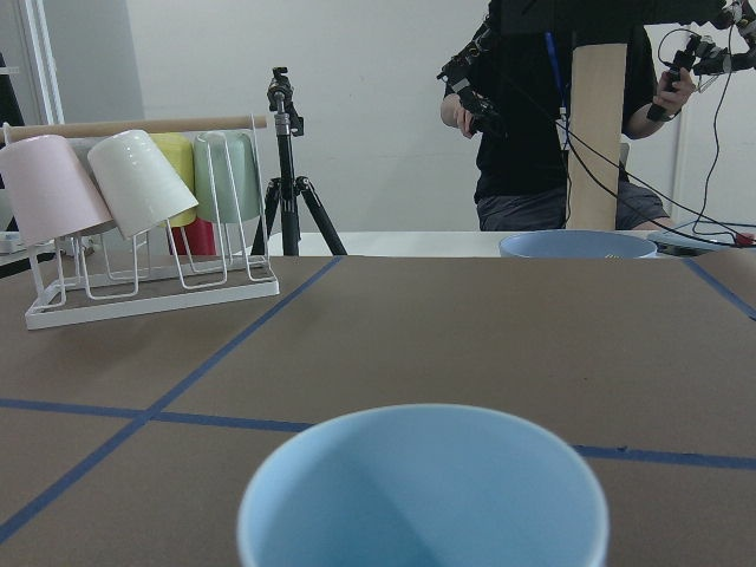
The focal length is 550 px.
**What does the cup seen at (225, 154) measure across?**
61 mm

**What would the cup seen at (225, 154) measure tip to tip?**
92 mm

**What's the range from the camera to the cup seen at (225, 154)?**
546 mm

